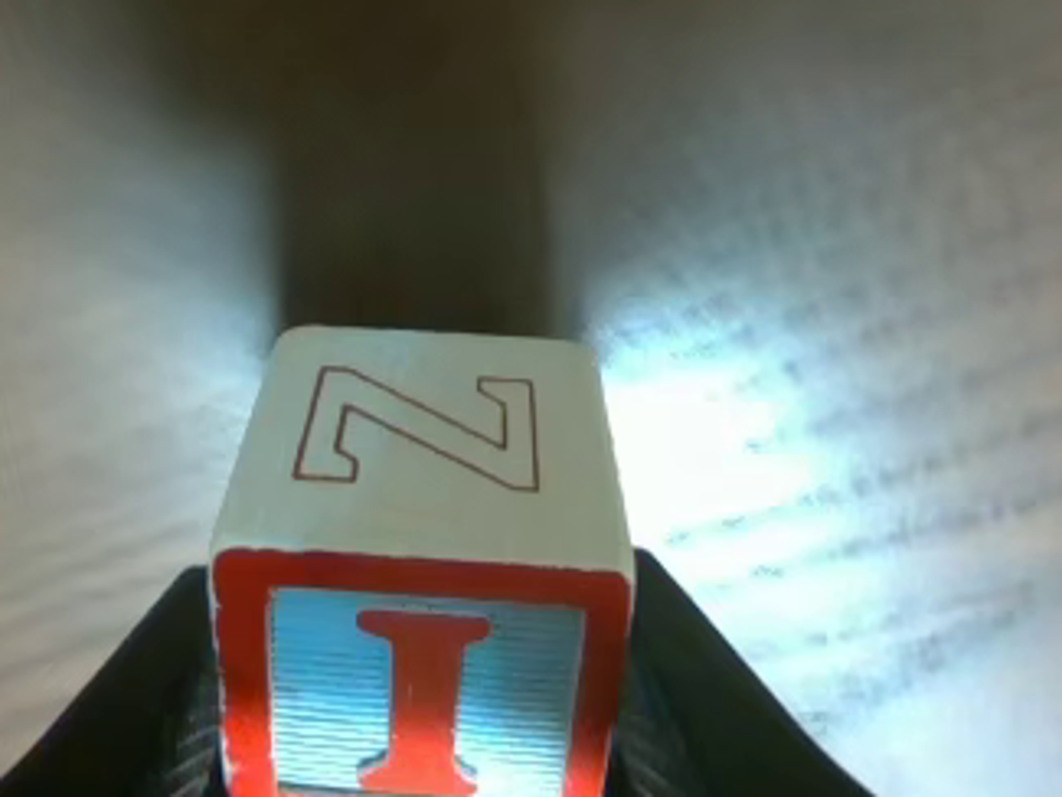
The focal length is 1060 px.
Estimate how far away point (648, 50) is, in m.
0.10
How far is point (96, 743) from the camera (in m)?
0.06
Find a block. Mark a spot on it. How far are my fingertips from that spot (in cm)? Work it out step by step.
Where the fingertips would meet: pixel (396, 642), depth ≈ 9.5 cm
Block: pixel (419, 537), depth ≈ 7.3 cm
Forward = object depth - fingertip depth = 7.3 - 9.5 = -2.2 cm
Right of the fingertips ≈ 0.2 cm
Down from the fingertips ≈ -1.5 cm
Distance = √(forward² + right² + down²) = √((-2.2)² + 0.2² + (-1.5)²) = 2.7 cm
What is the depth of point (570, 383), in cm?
9.1
